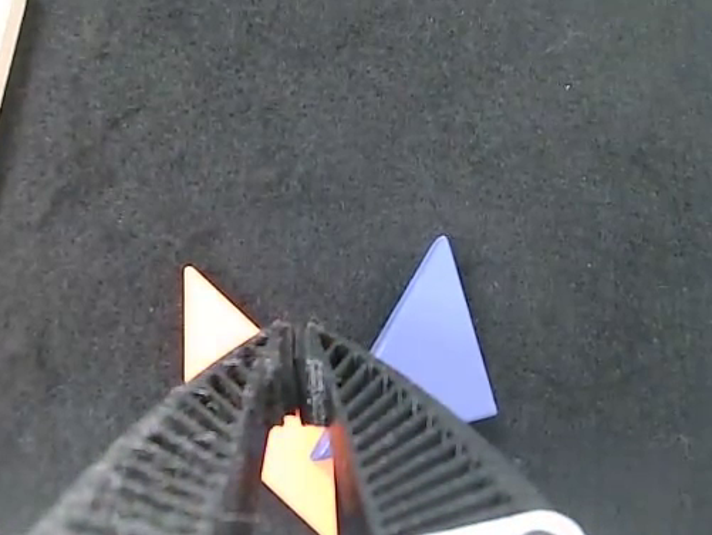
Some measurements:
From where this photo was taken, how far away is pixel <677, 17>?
About 8.8 inches.
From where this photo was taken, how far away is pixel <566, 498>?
About 6.9 inches.
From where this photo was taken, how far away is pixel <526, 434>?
About 7.0 inches.
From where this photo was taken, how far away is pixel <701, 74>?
About 8.7 inches.
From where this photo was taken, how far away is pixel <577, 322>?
About 7.4 inches.
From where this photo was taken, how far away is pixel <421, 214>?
About 7.4 inches.
